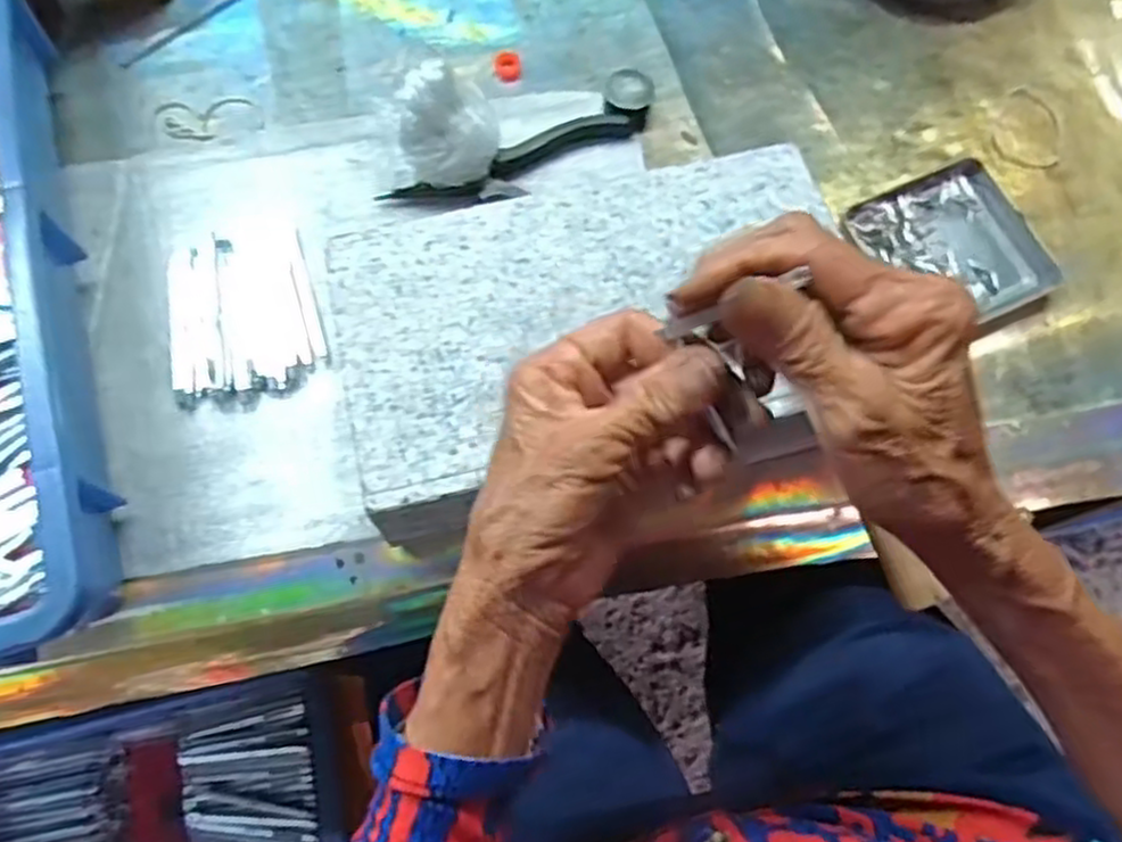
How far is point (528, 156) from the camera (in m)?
0.481
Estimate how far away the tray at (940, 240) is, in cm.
47.7
